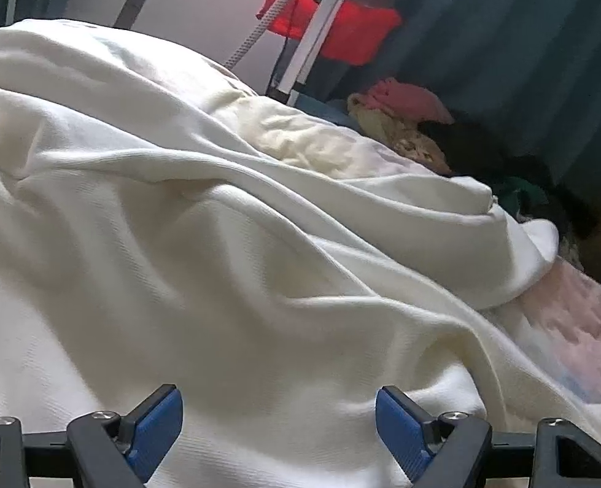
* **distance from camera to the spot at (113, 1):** 1.39 m
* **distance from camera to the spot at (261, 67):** 1.30 m
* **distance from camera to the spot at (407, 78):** 1.44 m
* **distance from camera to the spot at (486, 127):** 1.52 m
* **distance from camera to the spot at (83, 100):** 0.25 m
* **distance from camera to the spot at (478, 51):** 1.38 m
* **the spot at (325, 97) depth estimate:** 1.37 m
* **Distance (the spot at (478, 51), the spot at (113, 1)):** 1.29 m
